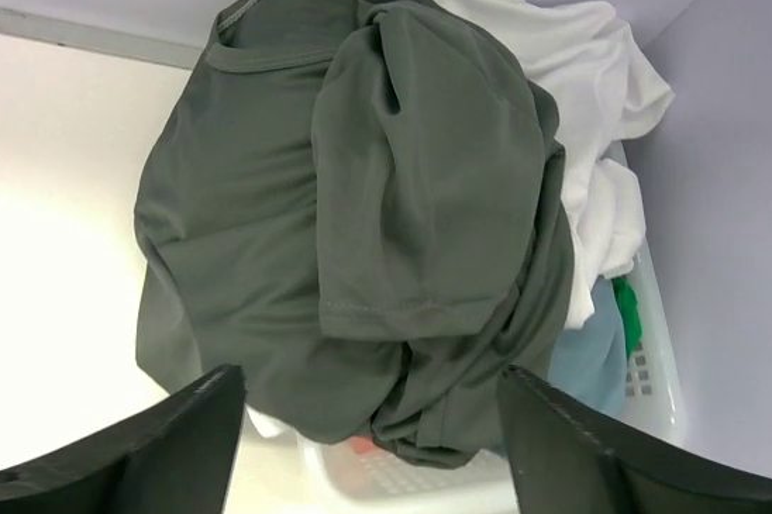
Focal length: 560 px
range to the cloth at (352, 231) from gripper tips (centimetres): 12
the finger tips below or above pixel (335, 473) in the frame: above
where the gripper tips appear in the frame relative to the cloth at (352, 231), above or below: below
